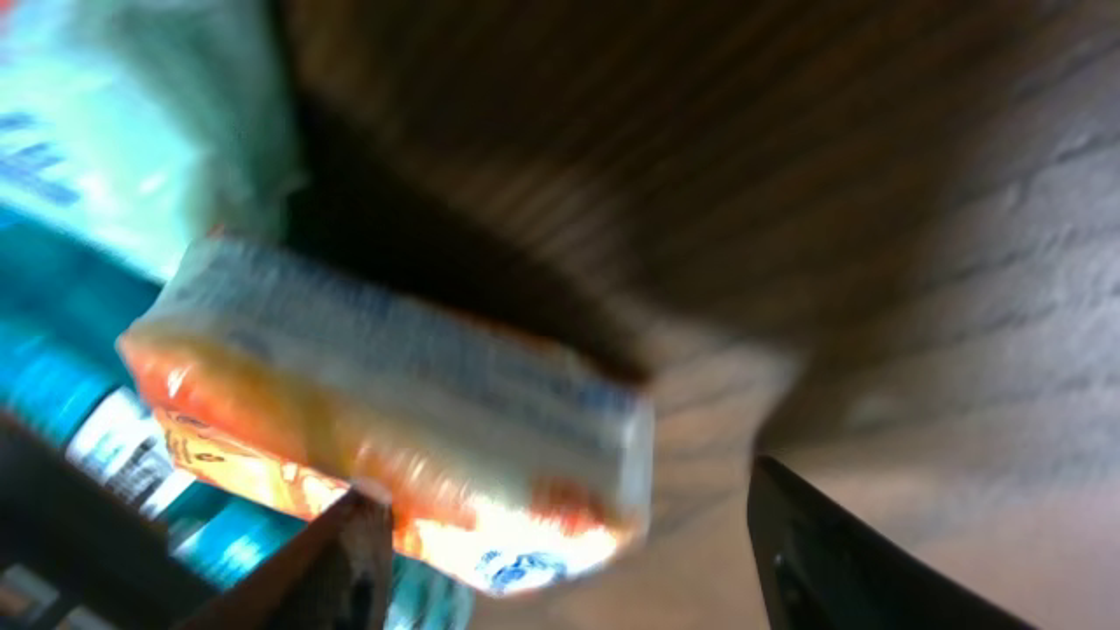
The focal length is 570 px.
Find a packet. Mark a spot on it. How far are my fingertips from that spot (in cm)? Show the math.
Where the fingertips would meet: at (554, 520), depth ≈ 9.5 cm
Packet: at (308, 373), depth ≈ 7.1 cm
Forward = object depth − fingertip depth = 7.1 − 9.5 = -2.4 cm
Right of the fingertips ≈ -3.1 cm
Down from the fingertips ≈ -2.7 cm
Total distance = √(forward² + right² + down²) = √((-2.4)² + (-3.1)² + (-2.7)²) = 4.8 cm
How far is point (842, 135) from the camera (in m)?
0.062
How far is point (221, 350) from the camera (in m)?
0.069
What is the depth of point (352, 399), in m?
0.072
